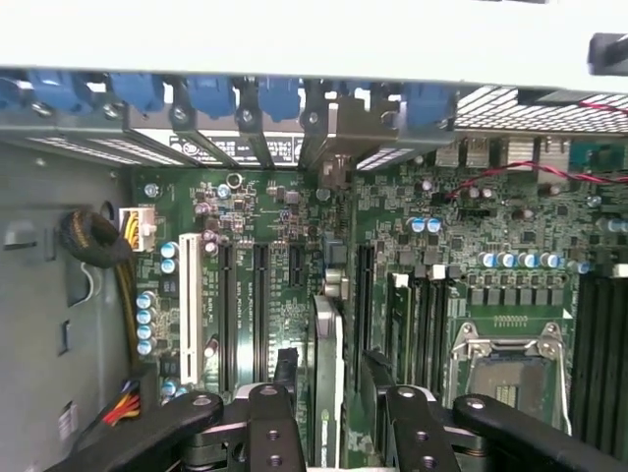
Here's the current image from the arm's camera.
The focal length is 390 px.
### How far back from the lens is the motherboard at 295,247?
228 mm

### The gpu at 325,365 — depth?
161 mm

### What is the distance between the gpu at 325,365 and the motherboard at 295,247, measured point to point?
83 mm

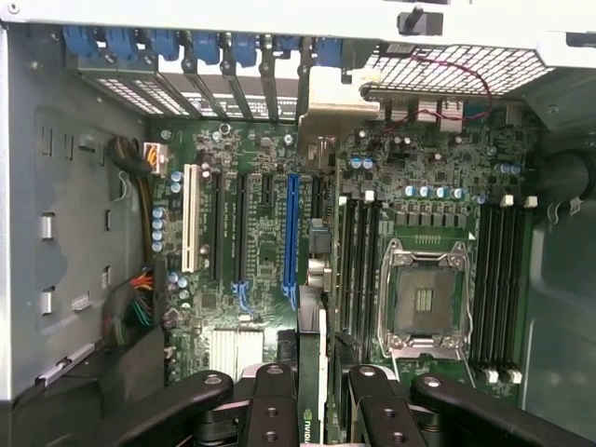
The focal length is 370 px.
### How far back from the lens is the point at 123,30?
171 mm

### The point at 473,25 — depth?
152 mm

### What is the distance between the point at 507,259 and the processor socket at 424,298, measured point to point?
78 mm

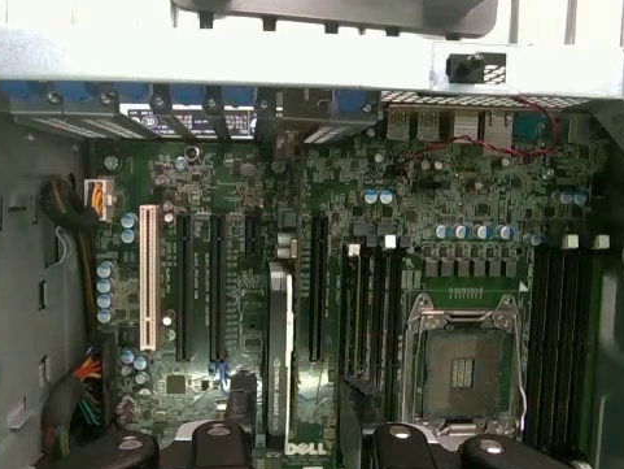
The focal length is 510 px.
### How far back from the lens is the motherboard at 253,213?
311 mm

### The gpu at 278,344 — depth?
245 mm

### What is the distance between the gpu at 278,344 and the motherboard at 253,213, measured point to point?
95 mm

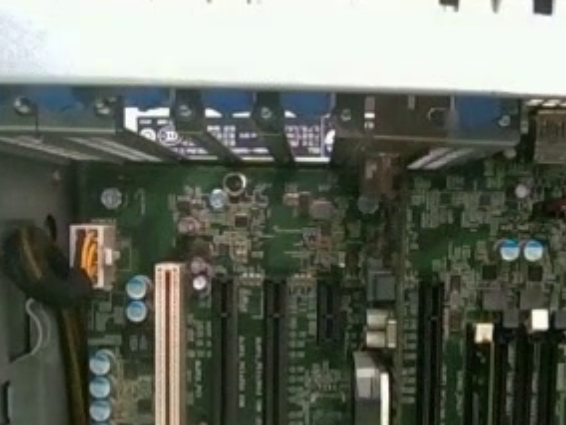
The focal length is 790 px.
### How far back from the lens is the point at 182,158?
293 mm

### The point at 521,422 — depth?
305 mm

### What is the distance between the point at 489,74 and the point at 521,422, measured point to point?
190 mm

